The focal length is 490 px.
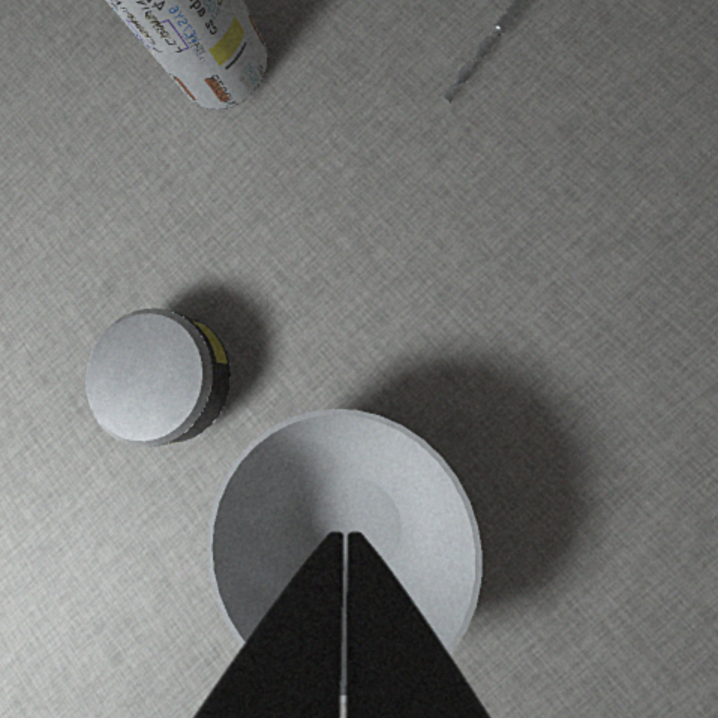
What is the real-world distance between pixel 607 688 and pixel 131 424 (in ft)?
0.996

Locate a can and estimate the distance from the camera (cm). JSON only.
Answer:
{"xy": [158, 378], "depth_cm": 29.3}

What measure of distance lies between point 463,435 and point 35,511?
296 millimetres

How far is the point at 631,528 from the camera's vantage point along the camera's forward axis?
275 mm

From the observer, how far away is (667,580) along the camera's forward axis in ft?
0.886

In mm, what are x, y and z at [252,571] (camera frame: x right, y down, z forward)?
(-60, 120, 280)

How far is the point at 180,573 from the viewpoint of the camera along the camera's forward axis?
1.042ft

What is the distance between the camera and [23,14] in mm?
376

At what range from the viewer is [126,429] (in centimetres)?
29.4

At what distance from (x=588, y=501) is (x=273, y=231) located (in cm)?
25.3

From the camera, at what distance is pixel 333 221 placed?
31.8cm

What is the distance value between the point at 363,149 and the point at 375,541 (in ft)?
0.813

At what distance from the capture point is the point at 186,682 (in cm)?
31.1

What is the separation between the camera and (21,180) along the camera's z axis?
363 mm

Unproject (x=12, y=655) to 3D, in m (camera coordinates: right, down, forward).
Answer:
(-0.233, 0.199, 0.333)

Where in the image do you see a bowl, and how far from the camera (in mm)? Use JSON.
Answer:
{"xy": [344, 493], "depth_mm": 299}
